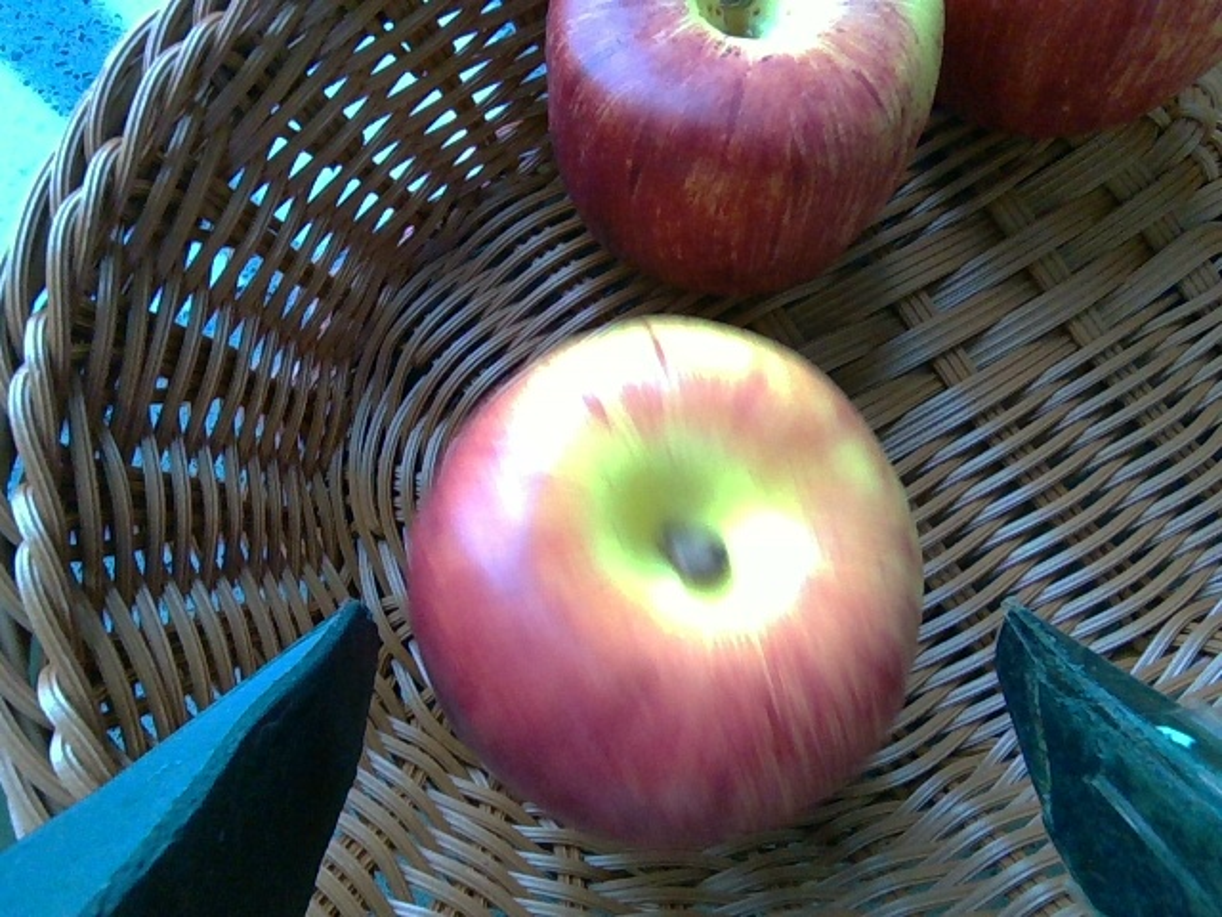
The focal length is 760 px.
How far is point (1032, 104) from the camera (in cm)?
15.3
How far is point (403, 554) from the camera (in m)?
0.17
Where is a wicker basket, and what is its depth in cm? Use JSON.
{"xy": [298, 234], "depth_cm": 15.4}
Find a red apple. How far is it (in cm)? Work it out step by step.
Pixel: (663, 553)
Opposite edges: (510, 381), (825, 793)
Size in pixels = √((825 - 510)² + (793 - 381)²) = 519 px
True size ≈ 6.8 cm
Depth = focal length · true size / size in pixels = 760 · 6.8 / 519 = 10.0 cm
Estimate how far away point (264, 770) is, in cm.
7.3
